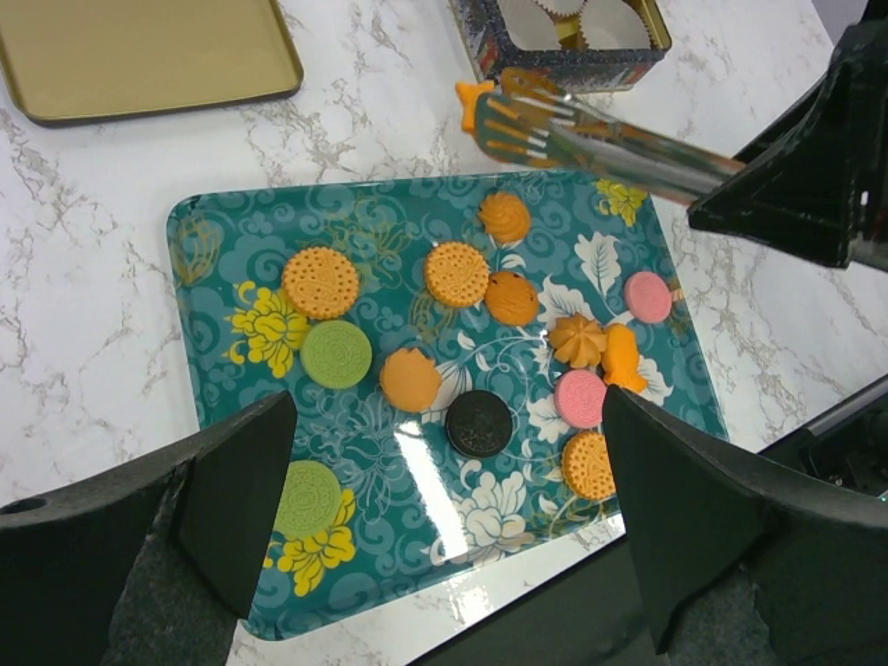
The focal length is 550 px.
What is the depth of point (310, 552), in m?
0.318
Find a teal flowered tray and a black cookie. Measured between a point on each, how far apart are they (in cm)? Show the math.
Teal flowered tray: pixel (426, 512), depth ≈ 34.8 cm
Black cookie: pixel (479, 416), depth ≈ 36.1 cm
Difference in the image plane ≈ 6.9 cm
Depth difference = 36.1 − 34.8 = 1.3 cm
Distance = √(difference in the image plane² + depth difference²) = √(6.9² + 1.3²) = 7.0 cm
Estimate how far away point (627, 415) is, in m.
0.129
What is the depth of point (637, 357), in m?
0.419
